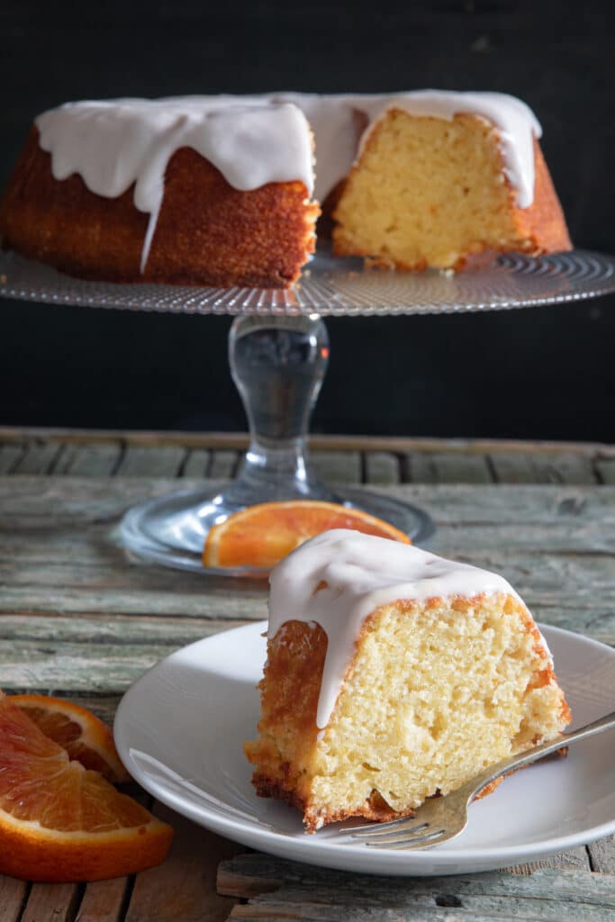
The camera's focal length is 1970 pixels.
<question>Width of the slice of cake located at (393,679) greater than 5.1 cm?</question>
<answer>yes</answer>
<question>Looking at this photo, is the cake stand base located at (208,508) or the slice of cake located at (393,679) farther from where the picture was taken? Answer in a sentence.</question>
<answer>The cake stand base is more distant.</answer>
<question>I need the actual distance from the slice of cake located at (393,679) to the orange slice on cake stand located at (284,531), not the on-screen one. Use centimetres. A rough figure will do. Answer in a sentence.</question>
<answer>It's about 21 cm.</answer>
<question>Camera distance of the orange slice on cake stand located at (284,531) (centimetres)? A rough figure will do. Tell me briefly.</question>
<answer>78 cm, roughly.</answer>
